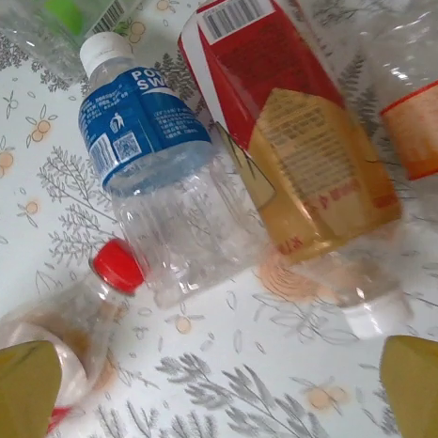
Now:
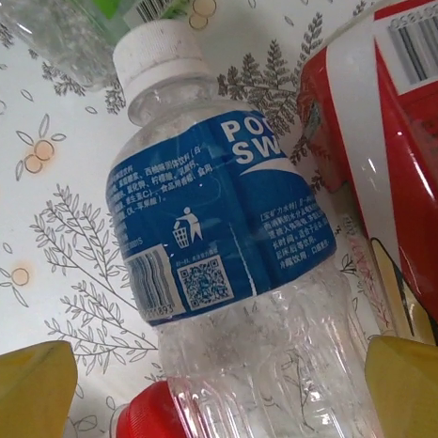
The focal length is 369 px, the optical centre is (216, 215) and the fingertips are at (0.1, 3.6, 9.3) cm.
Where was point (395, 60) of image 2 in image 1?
[207, 30]
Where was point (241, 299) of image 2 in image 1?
[146, 154]
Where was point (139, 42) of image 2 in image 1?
[92, 44]
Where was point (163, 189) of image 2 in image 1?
[104, 108]
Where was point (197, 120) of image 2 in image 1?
[120, 73]
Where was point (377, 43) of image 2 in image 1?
[198, 24]
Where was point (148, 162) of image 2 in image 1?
[96, 95]
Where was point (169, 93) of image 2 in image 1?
[111, 68]
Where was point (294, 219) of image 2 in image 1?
[174, 116]
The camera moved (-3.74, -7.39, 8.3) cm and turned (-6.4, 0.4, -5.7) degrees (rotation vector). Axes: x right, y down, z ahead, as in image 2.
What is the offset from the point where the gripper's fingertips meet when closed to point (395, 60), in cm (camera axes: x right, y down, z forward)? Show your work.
Same point in image 1: (207, 30)
Lens distortion: small
Corrected for the turn = (207, 30) rotated by (6.4, -0.4, 5.7) degrees = (226, -25)
Shift in x = 226 - 395 = -169 px
Pixels from centre = 226 - 216 = 10 px
Depth = (focal length × move right - pixels from centre × move ahead) / shift = (369 × (-3.74) - 10 × 8.3) / (-169) = (-1380.06 - 83) / (-169) = -1463.06 / (-169) = 8.7 cm
Right of the camera = (x - centre x) × depth / focal length = (395 - 216) × 8.7 / 369 = 4.2 cm
Down from the camera = (y - centre y) × depth / focal length = (60 - 215) × 8.7 / 369 = -3.7 cm
Offset = (right, down, depth) - fingertips = (4.2, -3.7, 8.7) - (0.1, 3.6, 9.3) = (4.1, -7.3, -0.6) cm
Would the fingertips close on that exact spot? no
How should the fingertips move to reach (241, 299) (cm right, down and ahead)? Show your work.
Same point in image 1: (146, 154)
Lens distortion: small
Corrected for the turn = (146, 154) rotated by (6.4, -0.4, 5.7) degrees = (150, 104)
Shift in y = 104 - 299 = -195 px
Pixels from centre = 104 - 215 = -111 px
Depth = (focal length × move down - pixels from centre × move ahead) / shift = (369 × (-7.39) - (-111) × 8.3) / (-195) = (-2726.91 - (-921.3)) / (-195) = -1805.61 / (-195) = 9.3 cm
Right of the camera = (x - centre x) × depth / focal length = (241 - 216) × 9.3 / 369 = 0.6 cm
Down from the camera = (y - centre y) × depth / focal length = (299 - 215) × 9.3 / 369 = 2.1 cm
Offset = (right, down, depth) - fingertips = (0.6, 2.1, 9.3) - (0.1, 3.6, 9.3) = (0.5, -1.5, 0.0) cm
Would the fingertips close on that exact spot? maybe
